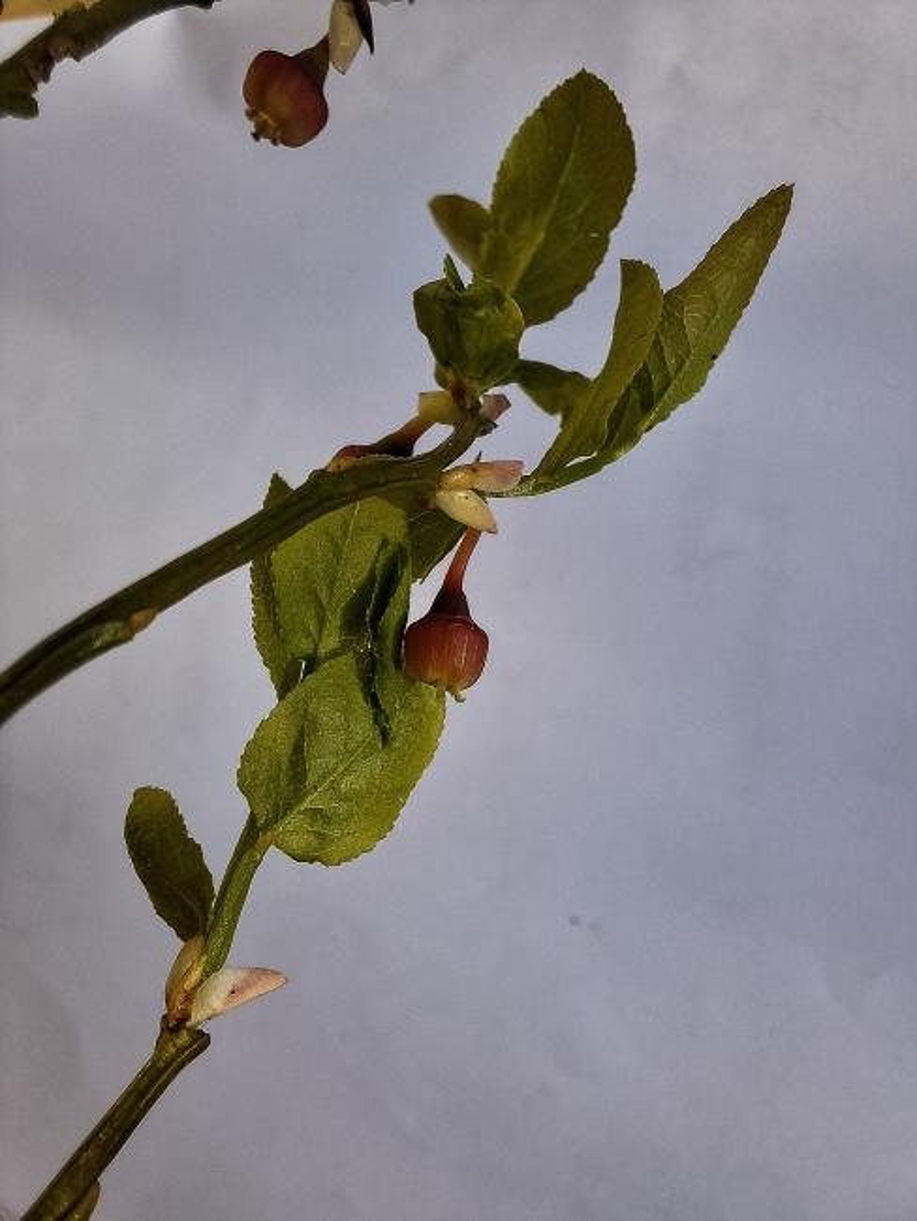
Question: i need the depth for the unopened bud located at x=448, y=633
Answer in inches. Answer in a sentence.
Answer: The camera is separated from the unopened bud located at x=448, y=633 by 6 inches.

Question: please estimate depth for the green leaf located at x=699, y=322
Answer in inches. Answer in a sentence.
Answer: The green leaf located at x=699, y=322 has a depth from the camera of 6 inches.

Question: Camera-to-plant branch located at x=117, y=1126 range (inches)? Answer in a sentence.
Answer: The distance from the camera to the plant branch located at x=117, y=1126 comes out to 5 inches.

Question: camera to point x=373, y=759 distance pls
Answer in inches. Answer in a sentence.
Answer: The estimated depth of point x=373, y=759 from the camera is 6 inches.

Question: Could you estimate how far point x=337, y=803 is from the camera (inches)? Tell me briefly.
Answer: Point x=337, y=803 is at a depth of 6 inches.

